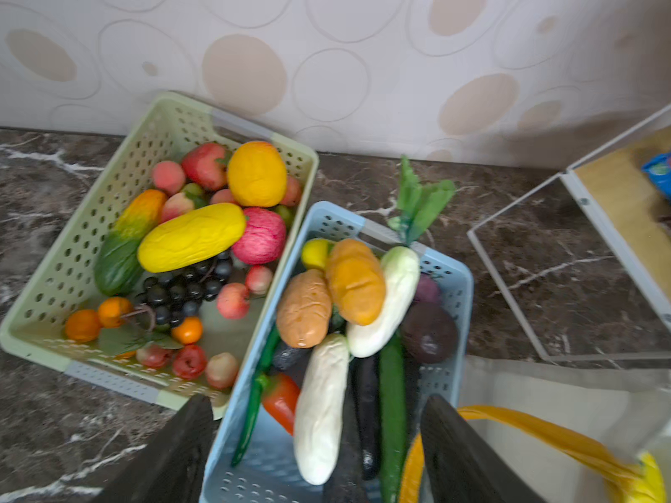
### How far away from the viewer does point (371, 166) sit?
0.476 meters

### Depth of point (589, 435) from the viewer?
0.217 meters

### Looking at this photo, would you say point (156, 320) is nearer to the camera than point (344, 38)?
yes

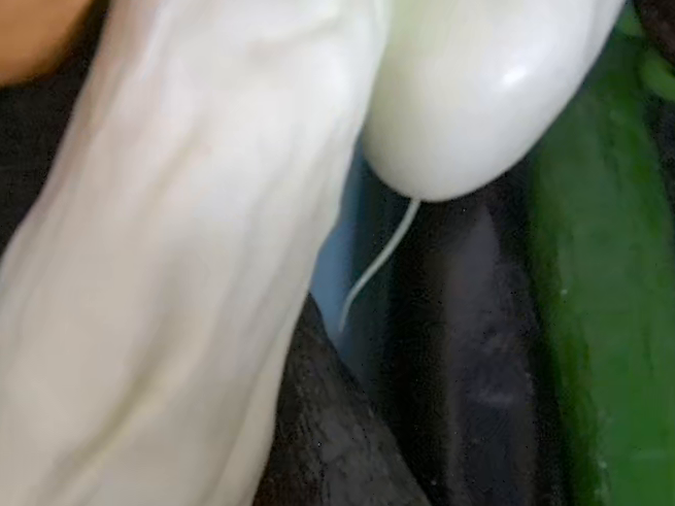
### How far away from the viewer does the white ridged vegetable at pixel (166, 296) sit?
0.090 meters

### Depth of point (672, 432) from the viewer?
0.138 meters

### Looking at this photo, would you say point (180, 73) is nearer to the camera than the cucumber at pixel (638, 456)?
yes

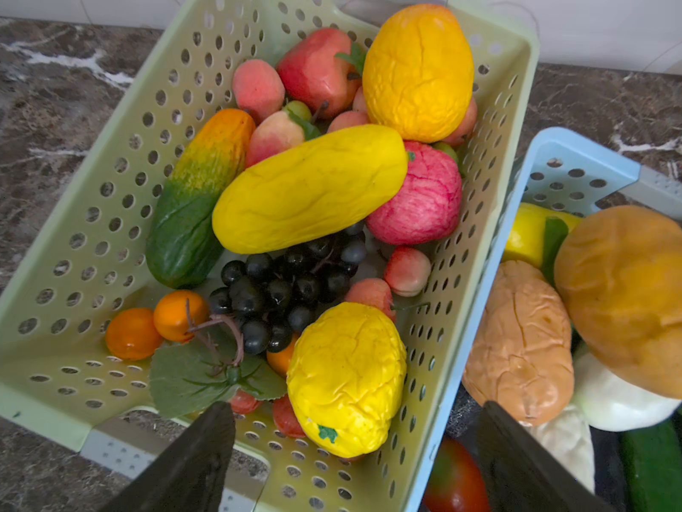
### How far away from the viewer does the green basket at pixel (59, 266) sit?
0.160 meters

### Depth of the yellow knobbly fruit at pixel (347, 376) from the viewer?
0.136 meters

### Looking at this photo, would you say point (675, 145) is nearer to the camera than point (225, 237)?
no

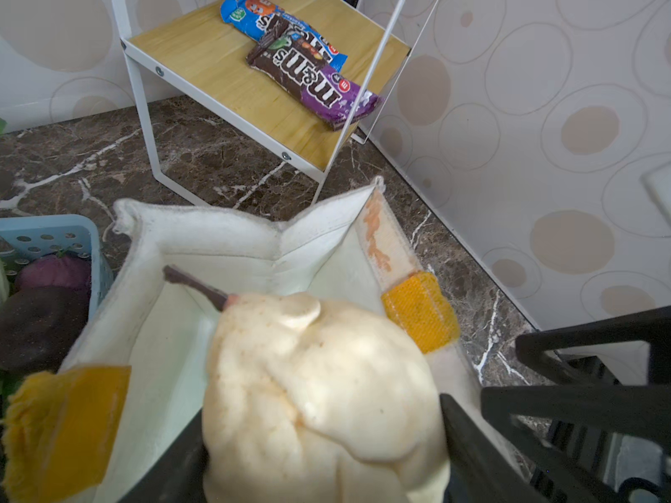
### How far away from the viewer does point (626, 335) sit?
0.152 meters

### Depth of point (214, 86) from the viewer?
0.245 meters

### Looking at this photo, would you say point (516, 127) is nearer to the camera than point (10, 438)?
no

